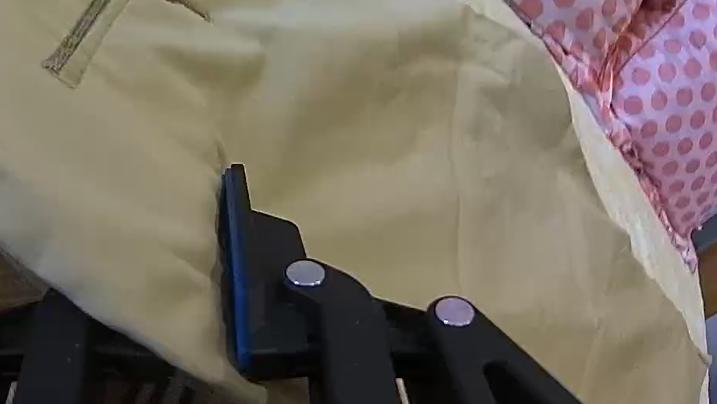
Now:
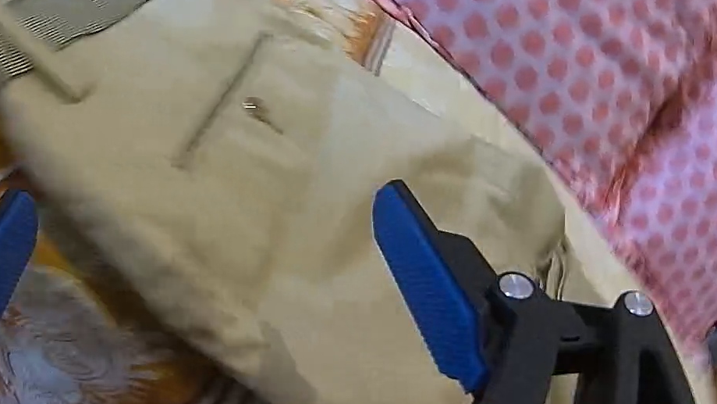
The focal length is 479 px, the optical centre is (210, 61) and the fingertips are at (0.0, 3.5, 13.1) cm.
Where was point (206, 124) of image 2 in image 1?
[96, 12]
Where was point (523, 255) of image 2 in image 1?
[524, 148]
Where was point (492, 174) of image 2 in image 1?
[489, 56]
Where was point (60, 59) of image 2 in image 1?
out of view
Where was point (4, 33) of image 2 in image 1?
out of view
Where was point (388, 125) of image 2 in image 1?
out of view
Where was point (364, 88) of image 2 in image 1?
out of view
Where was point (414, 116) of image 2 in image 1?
out of view
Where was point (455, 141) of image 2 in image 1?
[447, 13]
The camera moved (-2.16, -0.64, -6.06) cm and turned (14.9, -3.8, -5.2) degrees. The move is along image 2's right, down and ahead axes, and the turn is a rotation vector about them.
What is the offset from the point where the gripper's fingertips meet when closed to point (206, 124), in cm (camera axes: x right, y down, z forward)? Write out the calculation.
Match in image 1: (96, 12)
Lens distortion: small
Corrected for the turn = (96, 12) rotated by (-14.9, 3.8, 5.2) degrees = (128, 128)
Shift in x = 128 − 206 = -78 px
Pixels from centre = 128 − 210 = -82 px
Depth = (focal length × move right − pixels from centre × move ahead) / shift = (479 × (-2.16) − (-82) × (-6.06)) / (-78) = (-1034.64 − 496.92) / (-78) = -1531.56 / (-78) = 19.6 cm
Right of the camera = (x − centre x) × depth / focal length = (206 − 210) × 19.6 / 479 = -0.2 cm
Down from the camera = (y − centre y) × depth / focal length = (124 − 61) × 19.6 / 479 = 2.6 cm
Offset = (right, down, depth) − fingertips = (-0.2, 2.6, 19.6) − (0.0, 3.5, 13.1) = (-0.2, -0.9, 6.5) cm
Would closing now pinch that exact spot? no
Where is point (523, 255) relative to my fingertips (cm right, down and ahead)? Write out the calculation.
Match in image 1: (524, 148)
Lens distortion: too large to triangulate
Depth by eye ≈ 25.6 cm
Right of the camera ≈ 21.4 cm
Down from the camera ≈ 13.2 cm
Offset = (right, down, depth) − fingertips = (21.4, 13.2, 25.6) − (0.0, 3.5, 13.1) = (21.4, 9.7, 12.5) cm
Would closing now pinch that exact spot? no
